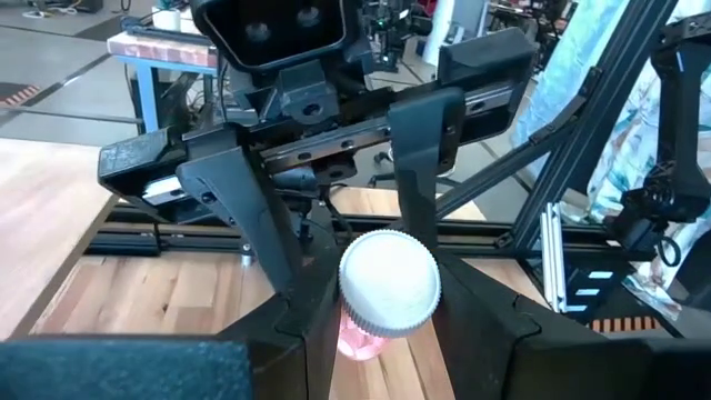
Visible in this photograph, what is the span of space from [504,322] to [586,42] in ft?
10.860

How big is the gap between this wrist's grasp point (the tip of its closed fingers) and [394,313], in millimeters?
23

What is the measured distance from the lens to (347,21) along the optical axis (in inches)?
4.98

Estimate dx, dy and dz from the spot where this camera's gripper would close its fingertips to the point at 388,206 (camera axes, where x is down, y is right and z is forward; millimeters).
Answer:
(-14, 44, 533)

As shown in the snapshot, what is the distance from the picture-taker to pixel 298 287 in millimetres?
77

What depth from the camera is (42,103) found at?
258.7 cm

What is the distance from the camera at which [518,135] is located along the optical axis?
3.512 meters

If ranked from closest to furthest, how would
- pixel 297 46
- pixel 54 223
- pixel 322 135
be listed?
pixel 297 46, pixel 322 135, pixel 54 223

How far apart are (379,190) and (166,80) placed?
4.218 feet

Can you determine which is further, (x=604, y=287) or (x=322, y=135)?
(x=604, y=287)

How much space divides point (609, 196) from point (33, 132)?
390.9 centimetres

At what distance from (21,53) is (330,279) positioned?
4.614 m

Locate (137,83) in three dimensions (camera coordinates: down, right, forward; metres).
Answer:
(-0.636, -1.177, 1.903)

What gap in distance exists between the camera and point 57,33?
153.34 inches

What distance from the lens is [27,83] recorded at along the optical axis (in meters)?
2.793

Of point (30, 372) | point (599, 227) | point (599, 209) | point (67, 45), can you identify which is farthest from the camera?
point (67, 45)

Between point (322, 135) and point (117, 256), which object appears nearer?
point (322, 135)

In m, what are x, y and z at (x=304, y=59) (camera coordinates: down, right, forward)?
(-0.054, -0.020, 0.135)

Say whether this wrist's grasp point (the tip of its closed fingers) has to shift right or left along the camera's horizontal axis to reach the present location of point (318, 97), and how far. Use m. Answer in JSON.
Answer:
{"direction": "left", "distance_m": 0.025}

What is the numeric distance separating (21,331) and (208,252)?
273 millimetres

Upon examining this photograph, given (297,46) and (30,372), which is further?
(297,46)

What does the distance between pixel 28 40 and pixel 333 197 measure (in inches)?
183.16

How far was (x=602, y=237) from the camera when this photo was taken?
25.62 inches

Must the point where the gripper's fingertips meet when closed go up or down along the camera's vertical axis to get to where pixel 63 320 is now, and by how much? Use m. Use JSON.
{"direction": "down", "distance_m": 0.101}

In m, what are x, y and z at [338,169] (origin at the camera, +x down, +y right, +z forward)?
(-0.017, -0.010, 0.178)

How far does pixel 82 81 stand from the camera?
9.995 feet

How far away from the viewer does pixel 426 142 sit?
162 mm
